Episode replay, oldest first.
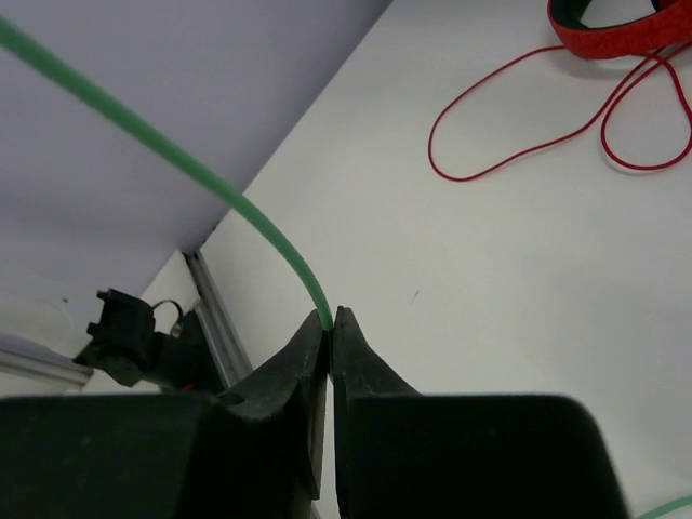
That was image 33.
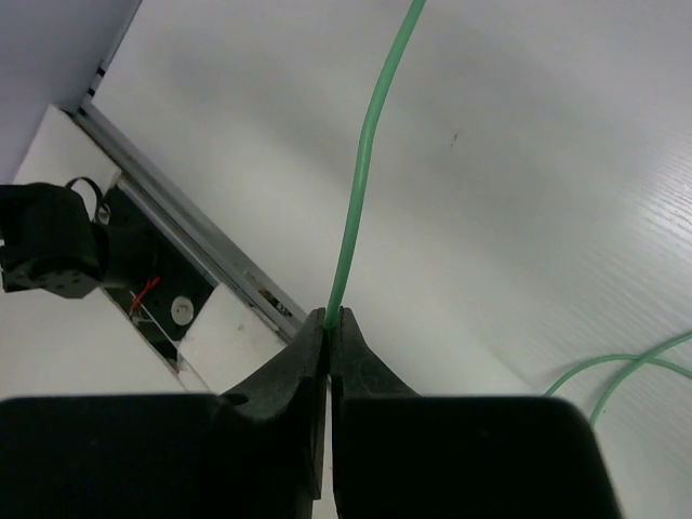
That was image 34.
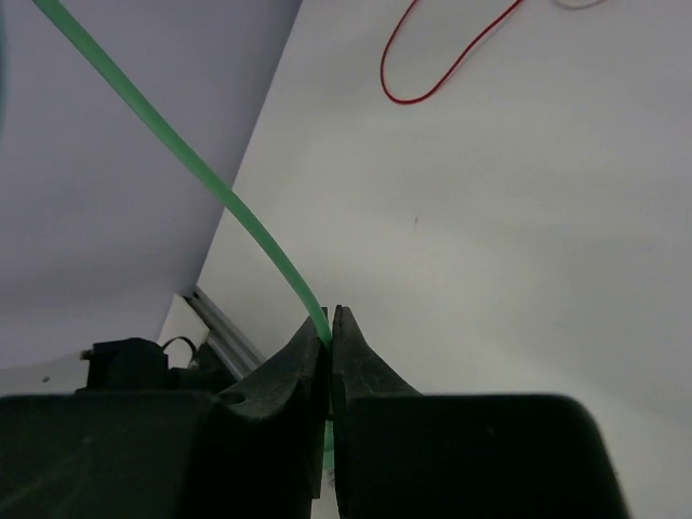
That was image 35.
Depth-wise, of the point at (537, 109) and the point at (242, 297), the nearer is the point at (537, 109).
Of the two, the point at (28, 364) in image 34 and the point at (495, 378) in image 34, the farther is the point at (28, 364) in image 34.
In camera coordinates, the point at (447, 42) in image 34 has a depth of 33.2 cm.
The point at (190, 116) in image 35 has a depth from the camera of 69.0 cm.
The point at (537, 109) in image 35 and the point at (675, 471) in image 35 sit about 22.1 cm from each other.
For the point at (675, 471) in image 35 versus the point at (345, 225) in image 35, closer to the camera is the point at (675, 471) in image 35.
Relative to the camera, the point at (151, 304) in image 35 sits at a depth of 72.6 cm.
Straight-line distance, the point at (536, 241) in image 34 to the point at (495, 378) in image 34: 10.0 cm.
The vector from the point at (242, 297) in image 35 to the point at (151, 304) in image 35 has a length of 26.3 cm.
